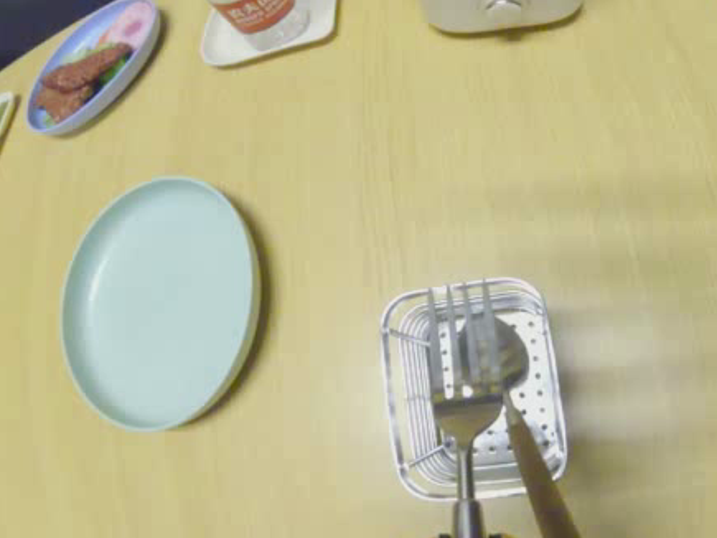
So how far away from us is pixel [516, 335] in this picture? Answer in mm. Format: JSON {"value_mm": 307}
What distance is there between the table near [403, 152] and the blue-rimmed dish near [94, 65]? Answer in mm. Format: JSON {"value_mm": 399}
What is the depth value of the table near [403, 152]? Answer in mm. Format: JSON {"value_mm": 379}
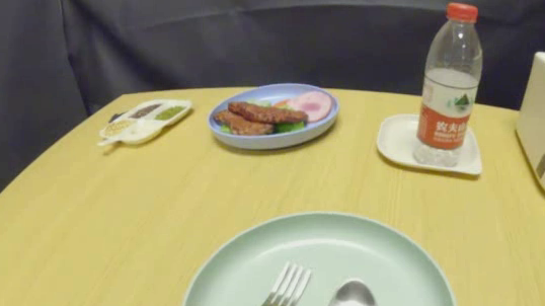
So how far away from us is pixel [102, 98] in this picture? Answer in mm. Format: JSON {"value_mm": 944}
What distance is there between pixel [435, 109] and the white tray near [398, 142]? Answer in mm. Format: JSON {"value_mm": 109}
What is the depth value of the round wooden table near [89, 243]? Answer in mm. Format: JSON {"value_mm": 330}
